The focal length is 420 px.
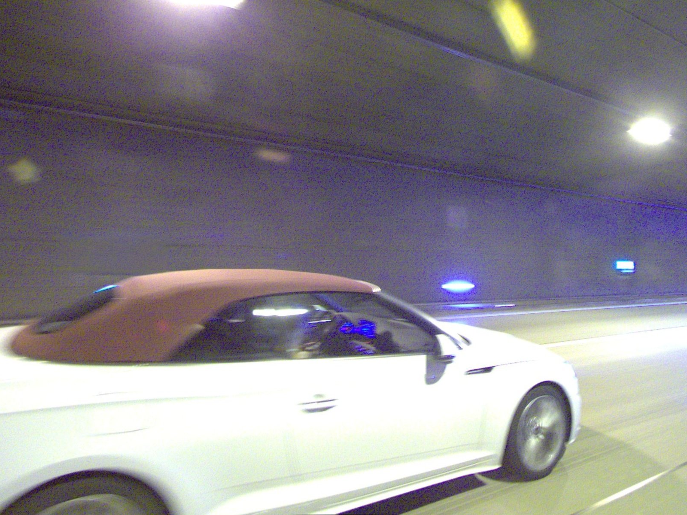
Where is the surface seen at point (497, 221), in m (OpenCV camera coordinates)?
(5.45, -1.24, 15.00)

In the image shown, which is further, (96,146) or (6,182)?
(96,146)

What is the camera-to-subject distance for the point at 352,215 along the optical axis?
12.0m

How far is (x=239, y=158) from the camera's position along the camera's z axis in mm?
10499

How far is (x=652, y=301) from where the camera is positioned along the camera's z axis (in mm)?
16465

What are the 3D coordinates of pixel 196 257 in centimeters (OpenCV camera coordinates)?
(-342, 1, 984)

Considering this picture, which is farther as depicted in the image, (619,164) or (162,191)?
(619,164)

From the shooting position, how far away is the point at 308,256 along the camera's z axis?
11312 mm

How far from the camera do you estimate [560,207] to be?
16853mm

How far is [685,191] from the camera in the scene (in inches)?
775

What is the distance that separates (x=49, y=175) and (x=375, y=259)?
7979 mm

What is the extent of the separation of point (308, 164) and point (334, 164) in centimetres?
81

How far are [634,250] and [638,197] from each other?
7.83 ft

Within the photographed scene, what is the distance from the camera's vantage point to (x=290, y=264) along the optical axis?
11029 mm

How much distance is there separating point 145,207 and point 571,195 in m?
15.9

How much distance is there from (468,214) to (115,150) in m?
10.6

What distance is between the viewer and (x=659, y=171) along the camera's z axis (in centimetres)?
1599

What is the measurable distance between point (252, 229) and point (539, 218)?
11350 millimetres

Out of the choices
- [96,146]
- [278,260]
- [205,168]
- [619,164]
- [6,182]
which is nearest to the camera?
[6,182]

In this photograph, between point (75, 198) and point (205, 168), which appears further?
point (205, 168)

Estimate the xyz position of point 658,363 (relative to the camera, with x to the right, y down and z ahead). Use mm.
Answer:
(4717, 1533, 6310)

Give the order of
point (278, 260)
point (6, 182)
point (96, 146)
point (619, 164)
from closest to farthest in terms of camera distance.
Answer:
point (6, 182)
point (96, 146)
point (278, 260)
point (619, 164)

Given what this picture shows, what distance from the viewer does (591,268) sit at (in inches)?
697
